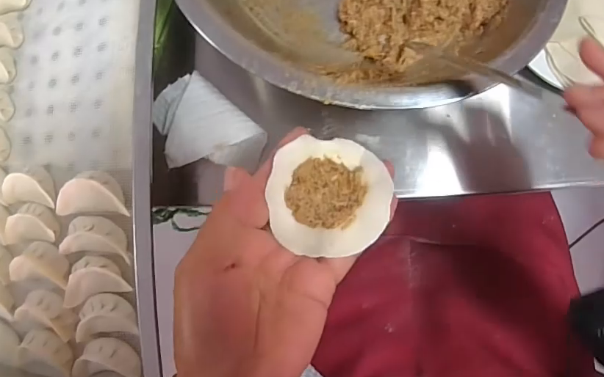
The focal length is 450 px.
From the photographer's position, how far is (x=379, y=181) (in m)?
0.253

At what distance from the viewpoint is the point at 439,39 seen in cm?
32.1

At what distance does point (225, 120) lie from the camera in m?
0.313

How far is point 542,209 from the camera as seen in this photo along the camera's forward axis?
0.426 meters

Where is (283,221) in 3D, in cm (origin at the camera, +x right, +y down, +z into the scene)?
(-1.0, 1.8, 25.3)

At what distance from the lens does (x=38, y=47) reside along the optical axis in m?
0.334

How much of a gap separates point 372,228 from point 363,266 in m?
0.174

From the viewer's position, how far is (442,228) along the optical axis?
1.415 ft

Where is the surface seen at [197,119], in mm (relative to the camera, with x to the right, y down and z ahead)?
(-73, -48, 307)

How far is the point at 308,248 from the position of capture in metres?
0.247

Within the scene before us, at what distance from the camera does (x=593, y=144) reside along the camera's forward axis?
0.573 feet

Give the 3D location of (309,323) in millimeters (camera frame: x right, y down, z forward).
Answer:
(4, 71, 229)

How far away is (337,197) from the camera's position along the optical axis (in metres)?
0.253
